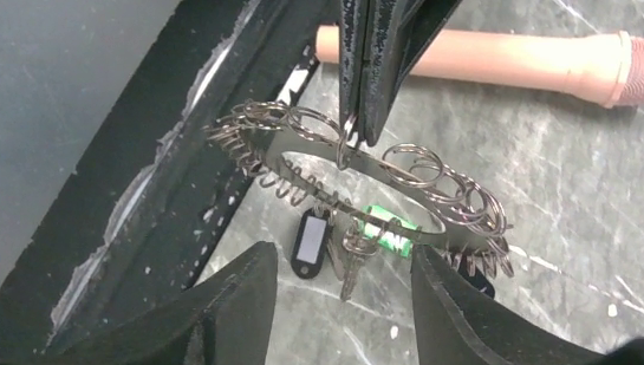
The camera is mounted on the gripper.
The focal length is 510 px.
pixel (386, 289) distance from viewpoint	33.8 centimeters
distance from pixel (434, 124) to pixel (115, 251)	24.0 centimeters
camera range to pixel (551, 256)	33.0 centimeters
